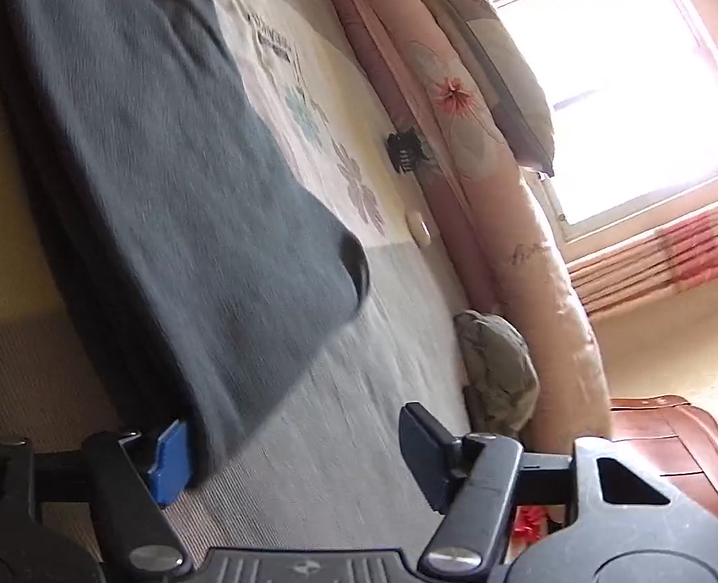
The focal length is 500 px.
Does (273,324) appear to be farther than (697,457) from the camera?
No

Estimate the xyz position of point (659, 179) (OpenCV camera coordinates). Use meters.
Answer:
(1.693, -0.619, 2.420)

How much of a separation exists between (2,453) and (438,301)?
0.62 m

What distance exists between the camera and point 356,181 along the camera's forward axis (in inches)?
21.01

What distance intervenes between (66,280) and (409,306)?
0.40 metres

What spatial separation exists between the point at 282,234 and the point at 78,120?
0.12 meters

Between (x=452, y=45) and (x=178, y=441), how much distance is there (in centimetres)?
107.0

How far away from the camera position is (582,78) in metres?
2.47

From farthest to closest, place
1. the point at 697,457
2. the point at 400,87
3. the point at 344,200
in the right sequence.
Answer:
the point at 697,457, the point at 400,87, the point at 344,200

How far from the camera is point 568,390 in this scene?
93.3cm

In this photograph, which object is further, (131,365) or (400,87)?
(400,87)

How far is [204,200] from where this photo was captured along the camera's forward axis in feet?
0.62

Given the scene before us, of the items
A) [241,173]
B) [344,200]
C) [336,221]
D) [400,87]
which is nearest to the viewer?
[241,173]

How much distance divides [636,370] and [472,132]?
186.1cm

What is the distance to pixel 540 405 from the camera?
3.076ft

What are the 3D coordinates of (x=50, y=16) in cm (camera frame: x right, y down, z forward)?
(-10.4, -9.7, 13.2)

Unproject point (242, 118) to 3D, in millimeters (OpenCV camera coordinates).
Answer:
(-60, -91, 251)

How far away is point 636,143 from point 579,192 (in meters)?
0.46

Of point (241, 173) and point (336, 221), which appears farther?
point (336, 221)

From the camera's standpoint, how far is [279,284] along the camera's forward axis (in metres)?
0.21

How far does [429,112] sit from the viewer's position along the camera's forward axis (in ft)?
3.11

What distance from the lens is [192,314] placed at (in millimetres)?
154

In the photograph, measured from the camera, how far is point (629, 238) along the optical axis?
7.868ft
